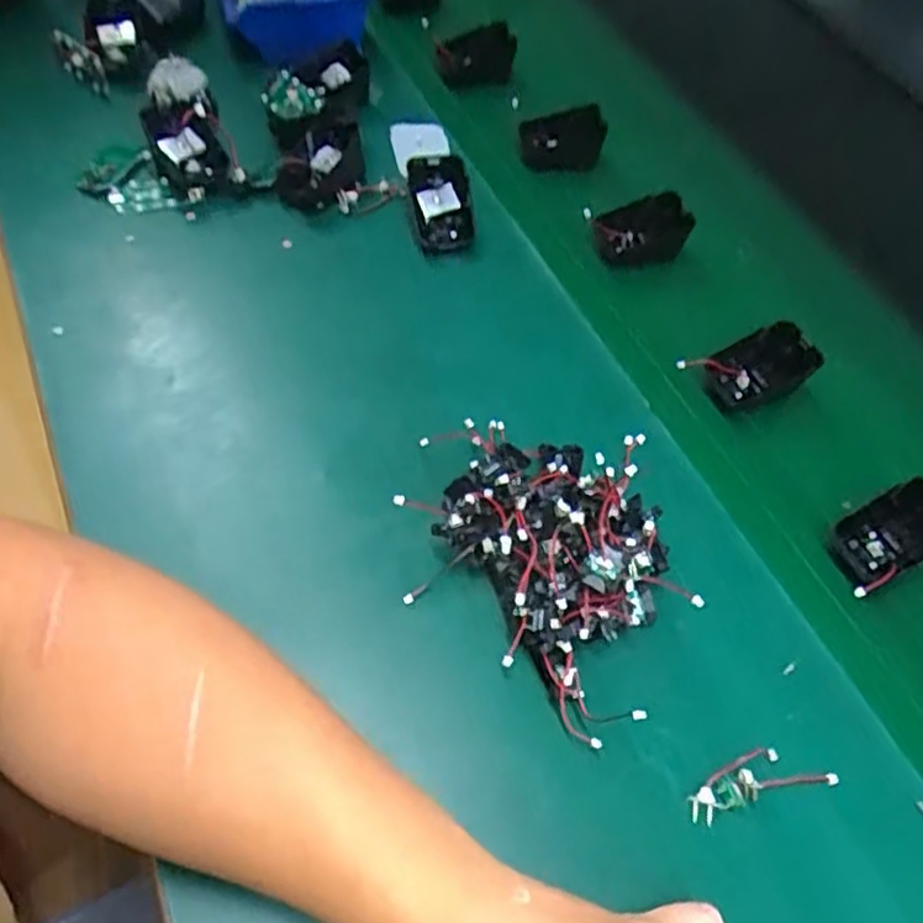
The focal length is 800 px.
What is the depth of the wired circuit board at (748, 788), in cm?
39.5
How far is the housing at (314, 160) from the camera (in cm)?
60.9
